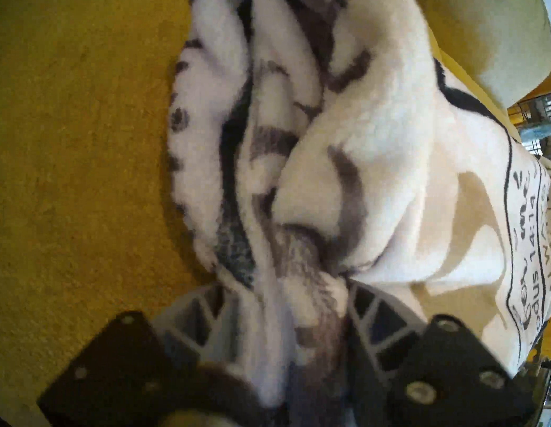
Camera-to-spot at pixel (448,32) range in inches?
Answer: approximately 16.6 in
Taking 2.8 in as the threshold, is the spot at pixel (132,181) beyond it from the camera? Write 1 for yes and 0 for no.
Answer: 1
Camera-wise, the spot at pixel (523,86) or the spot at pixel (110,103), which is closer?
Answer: the spot at pixel (110,103)
